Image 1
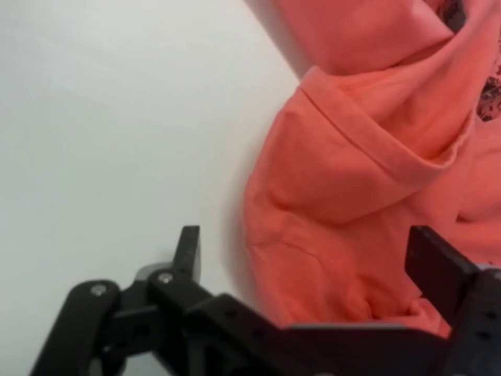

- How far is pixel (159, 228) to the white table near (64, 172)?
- My estimate is 2.0 inches.
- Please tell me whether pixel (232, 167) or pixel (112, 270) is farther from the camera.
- Pixel (232, 167) lies farther out.
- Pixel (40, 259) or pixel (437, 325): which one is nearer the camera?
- Looks like pixel (40, 259).
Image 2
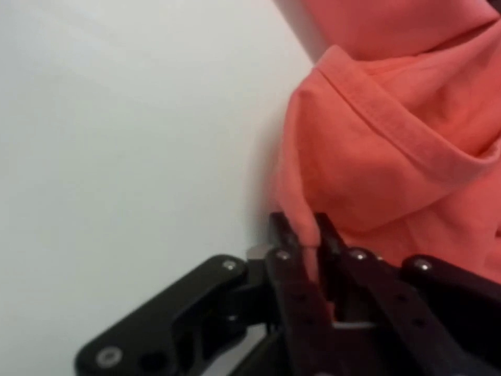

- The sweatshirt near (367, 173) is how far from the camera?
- The sweatshirt near (367, 173) sits about 6.0 inches away.
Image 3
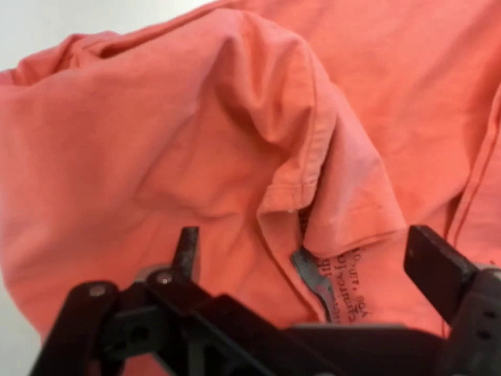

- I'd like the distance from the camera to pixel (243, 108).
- It's roughly 6.7 inches from the lens.
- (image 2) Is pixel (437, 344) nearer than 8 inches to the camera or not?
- Yep
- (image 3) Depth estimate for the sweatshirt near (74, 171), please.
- 6.1 inches.
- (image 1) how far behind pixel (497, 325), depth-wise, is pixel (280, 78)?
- Estimated 5.1 inches.
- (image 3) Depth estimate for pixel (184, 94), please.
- Approximately 6.1 inches.
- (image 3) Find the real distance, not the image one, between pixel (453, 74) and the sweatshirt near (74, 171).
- That's roughly 7.9 inches.
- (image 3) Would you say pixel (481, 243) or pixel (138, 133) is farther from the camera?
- Pixel (481, 243) lies farther out.
